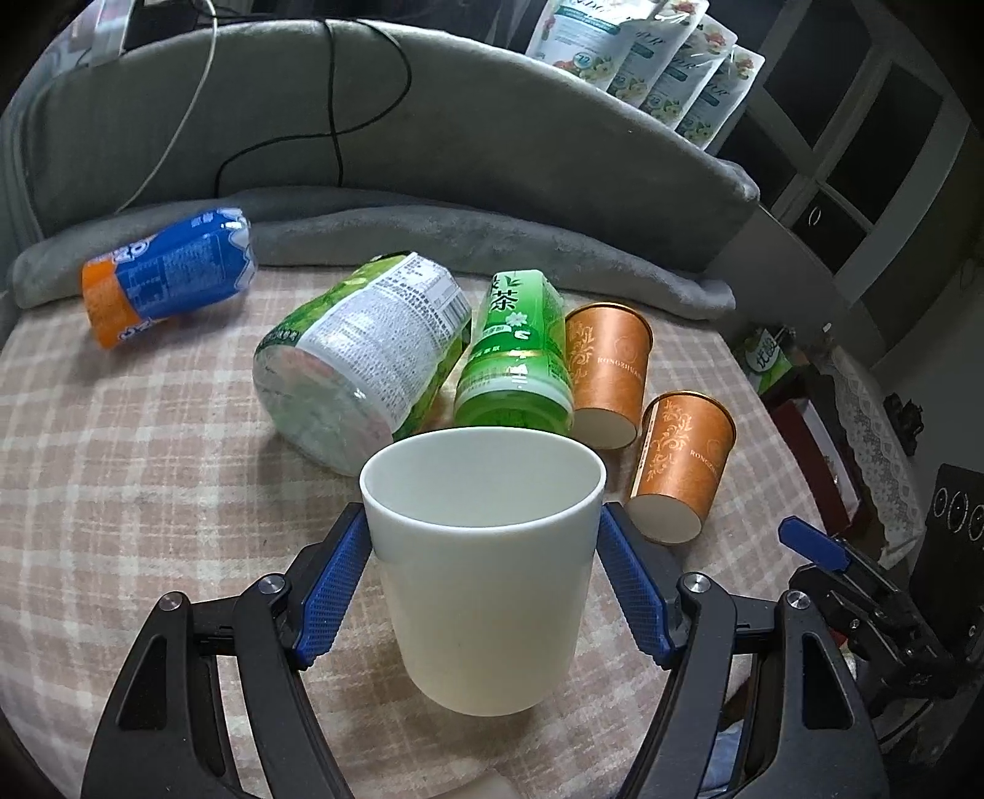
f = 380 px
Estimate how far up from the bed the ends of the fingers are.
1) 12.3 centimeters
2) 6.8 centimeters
2)
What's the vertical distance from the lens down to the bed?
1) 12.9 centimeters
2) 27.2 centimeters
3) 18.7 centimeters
3)
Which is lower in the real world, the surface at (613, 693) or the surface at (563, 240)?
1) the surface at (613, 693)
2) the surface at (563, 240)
1)
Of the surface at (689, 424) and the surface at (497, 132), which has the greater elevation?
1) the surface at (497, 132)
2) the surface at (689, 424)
1)
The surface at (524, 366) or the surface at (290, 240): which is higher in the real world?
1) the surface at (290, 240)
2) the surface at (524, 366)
2)
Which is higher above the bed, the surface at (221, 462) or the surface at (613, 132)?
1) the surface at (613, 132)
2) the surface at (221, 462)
1)
